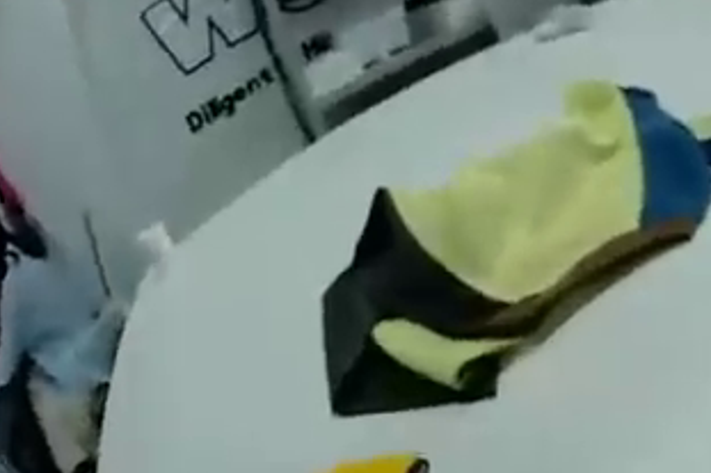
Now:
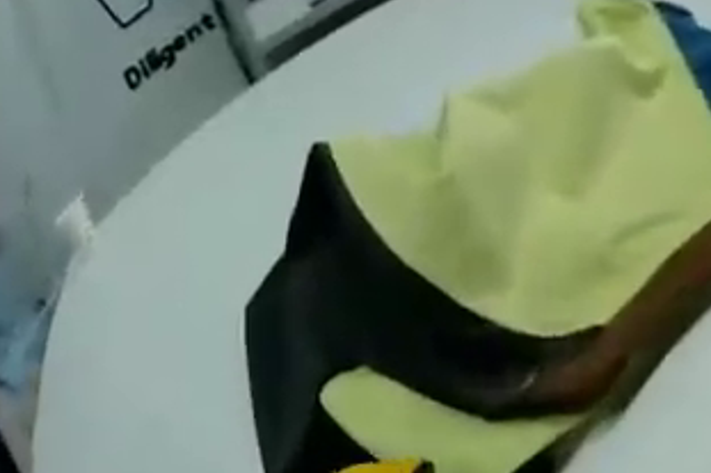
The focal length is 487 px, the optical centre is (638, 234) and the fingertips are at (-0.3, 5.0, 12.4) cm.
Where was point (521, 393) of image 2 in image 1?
[487, 325]
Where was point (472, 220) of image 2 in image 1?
[472, 244]
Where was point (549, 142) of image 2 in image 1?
[525, 196]
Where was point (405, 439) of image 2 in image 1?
[418, 348]
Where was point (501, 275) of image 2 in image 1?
[489, 270]
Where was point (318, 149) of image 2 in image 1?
[381, 192]
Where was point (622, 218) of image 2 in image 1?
[564, 240]
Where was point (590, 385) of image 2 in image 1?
[526, 322]
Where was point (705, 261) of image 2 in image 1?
[606, 260]
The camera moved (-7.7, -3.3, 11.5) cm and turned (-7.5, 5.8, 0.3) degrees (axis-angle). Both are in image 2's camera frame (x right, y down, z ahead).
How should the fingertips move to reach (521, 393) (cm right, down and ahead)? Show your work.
Same point in image 1: (487, 325)
Lens distortion: small
With the camera's turn undone = (487, 325) rotated by (7.5, -5.8, -0.3) degrees = (434, 263)
Shift in y = 263 - 393 = -130 px
Pixels from centre = 263 - 234 = 29 px
Depth = (focal length * move down - pixels from centre * move ahead) / shift = (487 * (-3.3) - 29 * 11.5) / (-130) = (-1607.1 - 333.5) / (-130) = -1940.6 / (-130) = 14.9 cm
Right of the camera ≈ -3.8 cm
Down from the camera ≈ 5.2 cm
From the fingertips = (right, down, depth) - fingertips = (-3.8, 5.2, 14.9) - (-0.3, 5.0, 12.4) = (-3.5, 0.2, 2.5) cm
Would the fingertips close on that exact spot? no
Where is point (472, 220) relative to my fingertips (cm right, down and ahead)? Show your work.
Same point in image 1: (472, 244)
Lens distortion: small
With the camera's turn undone = (472, 244) rotated by (7.5, -5.8, -0.3) degrees = (413, 180)
Shift in x = 413 - 472 = -59 px
Pixels from centre = 413 - 638 = -225 px
Depth = (focal length * move right - pixels from centre * move ahead) / shift = (487 * (-7.7) - (-225) * 11.5) / (-59) = (-3749.9 - (-2587.5)) / (-59) = -1162.4 / (-59) = 19.7 cm
Right of the camera ≈ -7.0 cm
Down from the camera ≈ -0.6 cm
From the fingertips = (right, down, depth) - fingertips = (-7.0, -0.6, 19.7) - (-0.3, 5.0, 12.4) = (-6.7, -5.6, 7.3) cm
Would the fingertips close on that exact spot? no
